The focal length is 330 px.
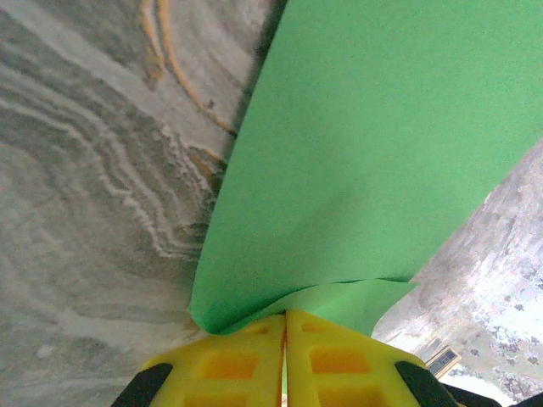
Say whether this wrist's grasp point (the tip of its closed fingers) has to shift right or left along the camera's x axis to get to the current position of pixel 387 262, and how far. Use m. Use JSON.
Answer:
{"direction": "right", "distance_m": 0.036}

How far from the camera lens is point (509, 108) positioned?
0.09 meters

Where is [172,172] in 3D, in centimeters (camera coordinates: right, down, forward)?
(-1.4, -0.4, 4.6)

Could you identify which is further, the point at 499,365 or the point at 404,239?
the point at 499,365

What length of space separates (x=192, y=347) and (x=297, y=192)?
39mm

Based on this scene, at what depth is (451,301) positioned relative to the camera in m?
0.23

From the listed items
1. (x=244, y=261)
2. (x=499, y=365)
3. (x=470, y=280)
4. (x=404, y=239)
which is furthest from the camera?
(x=499, y=365)

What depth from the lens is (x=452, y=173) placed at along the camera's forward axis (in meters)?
0.10

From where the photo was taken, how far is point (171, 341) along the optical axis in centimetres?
6.9

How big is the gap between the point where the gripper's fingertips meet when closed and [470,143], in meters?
0.07

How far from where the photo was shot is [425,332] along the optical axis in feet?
0.80

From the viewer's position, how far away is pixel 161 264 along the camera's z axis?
0.179 feet

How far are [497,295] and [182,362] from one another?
1.394ft

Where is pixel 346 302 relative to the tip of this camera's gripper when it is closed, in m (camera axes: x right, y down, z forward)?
(0.022, -0.002, 0.017)

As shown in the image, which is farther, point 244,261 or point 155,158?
point 244,261

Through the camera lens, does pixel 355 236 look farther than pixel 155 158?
Yes

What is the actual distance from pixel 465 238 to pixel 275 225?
0.411 feet

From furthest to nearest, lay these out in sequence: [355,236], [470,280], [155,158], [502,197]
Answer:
1. [470,280]
2. [502,197]
3. [355,236]
4. [155,158]

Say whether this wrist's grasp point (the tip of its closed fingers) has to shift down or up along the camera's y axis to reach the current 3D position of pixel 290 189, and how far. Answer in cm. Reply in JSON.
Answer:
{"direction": "up", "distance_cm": 3.8}

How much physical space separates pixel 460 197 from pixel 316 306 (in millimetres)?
64

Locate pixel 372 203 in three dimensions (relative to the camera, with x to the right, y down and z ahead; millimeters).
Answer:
(24, 0, 83)

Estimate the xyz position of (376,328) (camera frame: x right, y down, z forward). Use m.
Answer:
(0.047, 0.058, 0.155)

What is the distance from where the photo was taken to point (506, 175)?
0.434 feet

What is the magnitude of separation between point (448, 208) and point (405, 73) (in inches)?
2.77

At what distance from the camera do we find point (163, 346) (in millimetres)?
68

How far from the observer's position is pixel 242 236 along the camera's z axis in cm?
6.2

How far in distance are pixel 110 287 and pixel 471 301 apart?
1.015ft
